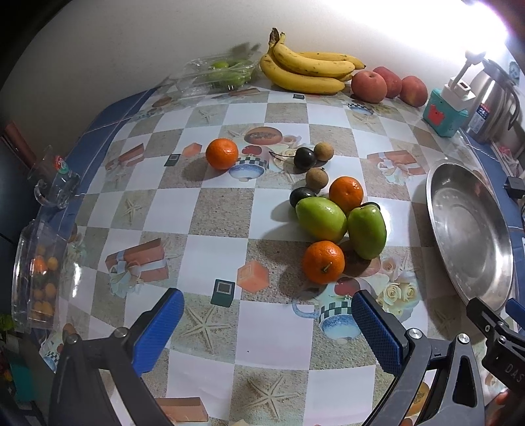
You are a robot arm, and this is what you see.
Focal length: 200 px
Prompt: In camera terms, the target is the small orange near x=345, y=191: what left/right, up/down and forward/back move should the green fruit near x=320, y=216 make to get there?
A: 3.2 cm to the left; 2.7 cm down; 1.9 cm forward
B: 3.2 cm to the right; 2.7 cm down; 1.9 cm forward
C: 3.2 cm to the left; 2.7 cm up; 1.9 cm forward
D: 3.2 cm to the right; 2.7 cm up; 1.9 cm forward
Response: D

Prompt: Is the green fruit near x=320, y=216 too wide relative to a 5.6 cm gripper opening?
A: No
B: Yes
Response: A

